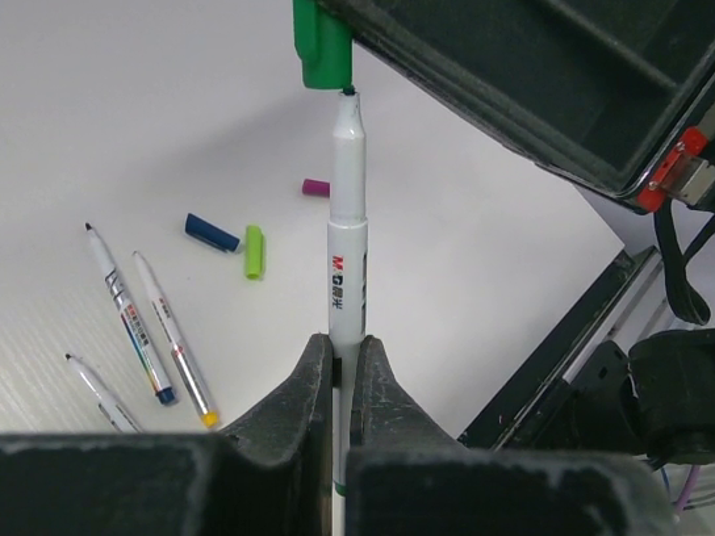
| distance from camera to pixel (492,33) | 0.107 m |
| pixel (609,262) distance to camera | 0.584 m |
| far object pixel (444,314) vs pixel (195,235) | Pixel (444,314) |
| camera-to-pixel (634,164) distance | 0.114 m |
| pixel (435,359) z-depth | 0.420 m |
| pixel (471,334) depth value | 0.448 m |
